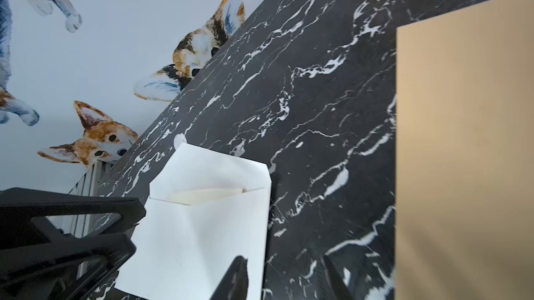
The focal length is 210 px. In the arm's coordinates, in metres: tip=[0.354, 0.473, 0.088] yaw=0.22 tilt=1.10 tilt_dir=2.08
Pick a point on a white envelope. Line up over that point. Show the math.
White envelope: at (190, 237)
Going straight down, the gripper lands at: (332, 274)
Gap right in the image ≈ -0.155 m
Gap up in the image ≈ 0.035 m
Image right, in the arm's axes = (cos(yaw), sin(yaw)) = (cos(0.22), sin(0.22)) = (0.976, 0.218)
Image up, in the arm's axes = (-sin(yaw), cos(yaw)) = (-0.218, 0.976)
Move = gap right * image right + gap up * image up = -0.155 * (0.976, 0.218) + 0.035 * (-0.218, 0.976) = (-0.159, 0.000) m
New position = tip + move = (0.354, 0.473) + (-0.159, 0.000) = (0.195, 0.473) m
Length of the move = sqrt((-0.159)^2 + 0.000^2) = 0.159 m
Already lined up (within 0.02 m)? 0.159 >= 0.02, so no
